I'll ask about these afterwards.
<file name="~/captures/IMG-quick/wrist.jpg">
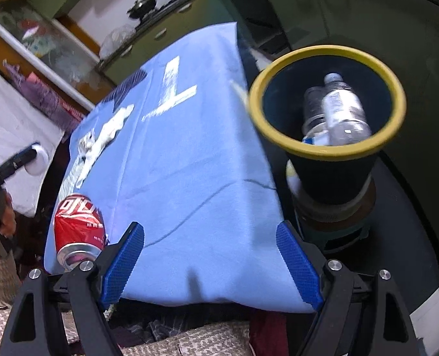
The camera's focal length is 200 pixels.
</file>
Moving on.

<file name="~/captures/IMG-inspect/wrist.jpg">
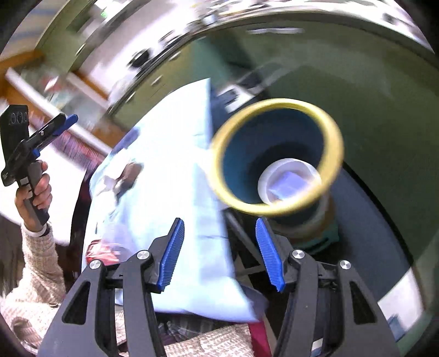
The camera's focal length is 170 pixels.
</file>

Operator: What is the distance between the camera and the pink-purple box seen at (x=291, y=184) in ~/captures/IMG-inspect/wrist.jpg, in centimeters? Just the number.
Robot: 37.3
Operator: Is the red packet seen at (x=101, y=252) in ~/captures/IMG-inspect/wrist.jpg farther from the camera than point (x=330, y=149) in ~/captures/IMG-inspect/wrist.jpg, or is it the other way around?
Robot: red packet seen at (x=101, y=252) in ~/captures/IMG-inspect/wrist.jpg
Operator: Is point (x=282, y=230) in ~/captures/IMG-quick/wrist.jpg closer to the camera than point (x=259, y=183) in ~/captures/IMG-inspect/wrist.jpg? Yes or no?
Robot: Yes
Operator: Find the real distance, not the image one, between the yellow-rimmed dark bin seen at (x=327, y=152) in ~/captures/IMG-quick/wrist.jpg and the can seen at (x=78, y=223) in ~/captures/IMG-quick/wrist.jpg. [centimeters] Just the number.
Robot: 30.9
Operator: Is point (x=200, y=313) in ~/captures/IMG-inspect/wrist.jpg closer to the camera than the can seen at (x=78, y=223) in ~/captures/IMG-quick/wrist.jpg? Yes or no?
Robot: Yes
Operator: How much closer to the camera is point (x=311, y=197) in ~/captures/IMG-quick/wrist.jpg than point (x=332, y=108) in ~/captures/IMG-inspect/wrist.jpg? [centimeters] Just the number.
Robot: 8.6
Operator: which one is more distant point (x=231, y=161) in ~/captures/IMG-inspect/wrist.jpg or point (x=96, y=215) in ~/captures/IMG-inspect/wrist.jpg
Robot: point (x=96, y=215) in ~/captures/IMG-inspect/wrist.jpg
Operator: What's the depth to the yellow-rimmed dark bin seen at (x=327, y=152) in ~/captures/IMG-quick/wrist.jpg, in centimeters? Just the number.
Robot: 18.5
